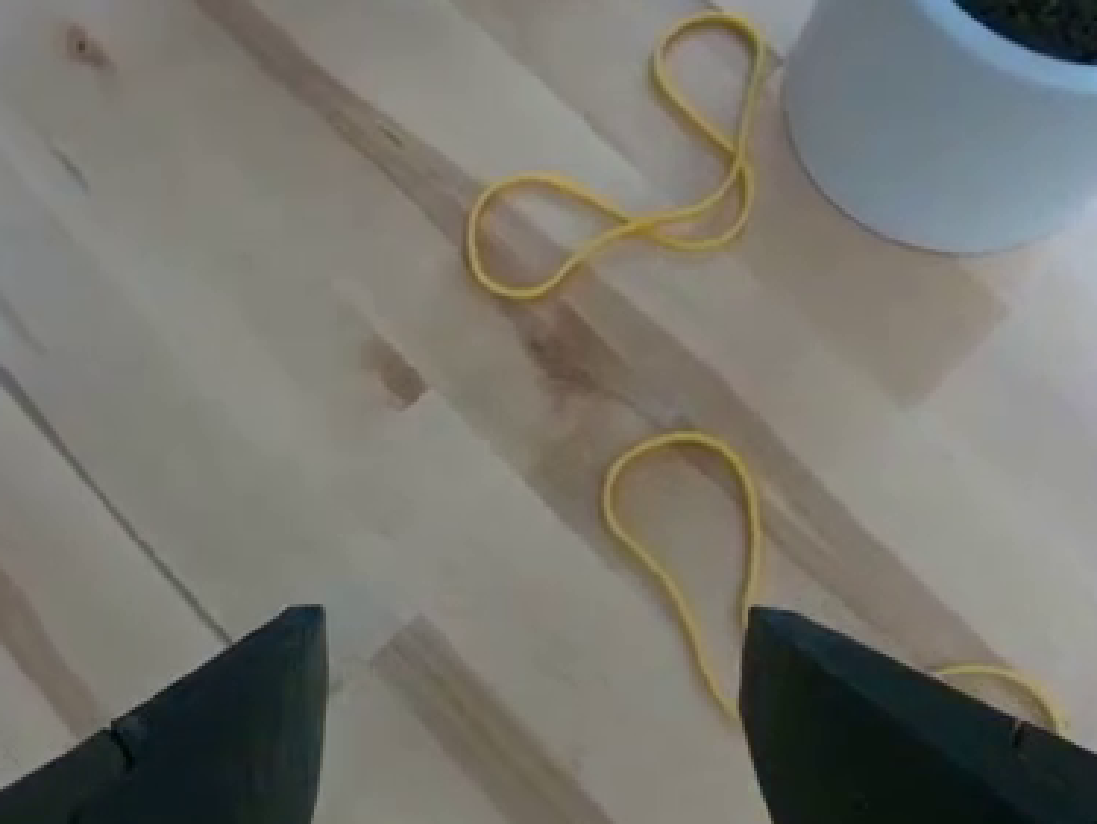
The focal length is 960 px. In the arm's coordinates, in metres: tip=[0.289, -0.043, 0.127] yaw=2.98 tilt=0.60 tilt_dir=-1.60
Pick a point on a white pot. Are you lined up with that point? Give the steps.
White pot: at (966, 133)
Spot straight below the gripper: (554, 693)
Gap right in the picture ~ 0.099 m
Gap up in the picture ~ 0.126 m
Picture right, in the arm's axes = (cos(yaw), sin(yaw)) = (cos(2.98), sin(2.98)) = (-0.987, 0.161)
Picture up, in the arm's axes = (-sin(yaw), cos(yaw)) = (-0.161, -0.987)
Move = gap right * picture right + gap up * picture up = 0.099 * (-0.987, 0.161) + 0.126 * (-0.161, -0.987) = (-0.118, -0.108) m
Target = tip + move = (0.289, -0.043) + (-0.118, -0.108) = (0.171, -0.151) m
Distance to move = sqrt((-0.118)**2 + (-0.108)**2) = 0.160 m
Lined up (within 0.02 m)? 0.160 >= 0.02, so no
